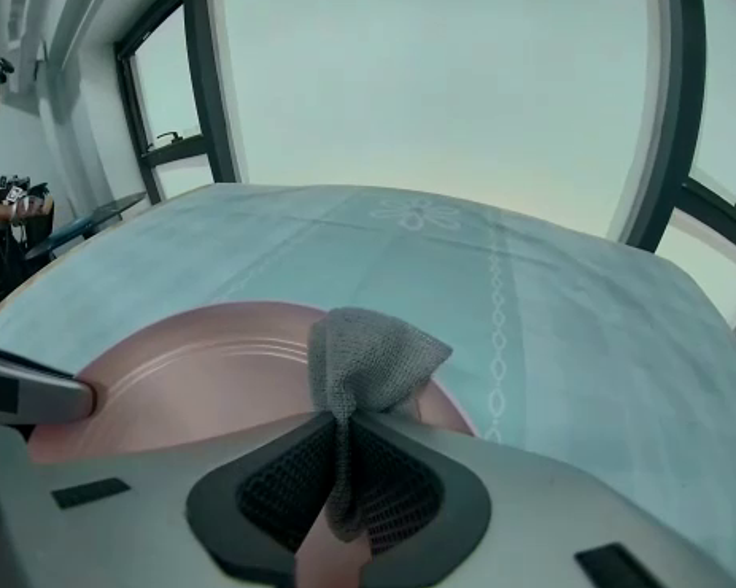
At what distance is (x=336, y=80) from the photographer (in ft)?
2.07

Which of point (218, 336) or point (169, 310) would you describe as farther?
point (169, 310)

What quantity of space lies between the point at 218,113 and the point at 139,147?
92.3 centimetres

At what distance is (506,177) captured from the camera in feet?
2.08

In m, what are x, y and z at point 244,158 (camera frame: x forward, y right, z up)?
(0.941, -0.564, 0.638)

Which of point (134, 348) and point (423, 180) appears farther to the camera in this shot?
point (423, 180)

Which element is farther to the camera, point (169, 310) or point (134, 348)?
point (169, 310)

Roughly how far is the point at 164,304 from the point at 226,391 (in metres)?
0.15

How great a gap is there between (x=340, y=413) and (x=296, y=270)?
0.592 feet

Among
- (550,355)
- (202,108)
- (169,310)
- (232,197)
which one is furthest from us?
(202,108)

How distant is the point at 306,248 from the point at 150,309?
0.19 meters

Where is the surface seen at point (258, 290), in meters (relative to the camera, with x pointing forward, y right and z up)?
(0.222, -0.108, 0.004)

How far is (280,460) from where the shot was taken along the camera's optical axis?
62 mm

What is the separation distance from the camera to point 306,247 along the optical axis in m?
0.29

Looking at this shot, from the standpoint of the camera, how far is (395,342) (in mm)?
116

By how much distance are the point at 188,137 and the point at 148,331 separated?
1.43m

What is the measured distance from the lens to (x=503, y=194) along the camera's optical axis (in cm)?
66.8

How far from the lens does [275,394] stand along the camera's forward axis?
5.24 inches

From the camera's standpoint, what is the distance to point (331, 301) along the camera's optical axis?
0.21 m

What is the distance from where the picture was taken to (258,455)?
0.06 meters

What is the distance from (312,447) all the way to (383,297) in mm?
151

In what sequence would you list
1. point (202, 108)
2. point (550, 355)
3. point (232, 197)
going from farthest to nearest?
1. point (202, 108)
2. point (232, 197)
3. point (550, 355)

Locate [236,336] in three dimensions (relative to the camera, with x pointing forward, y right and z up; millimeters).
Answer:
(150, -91, -29)
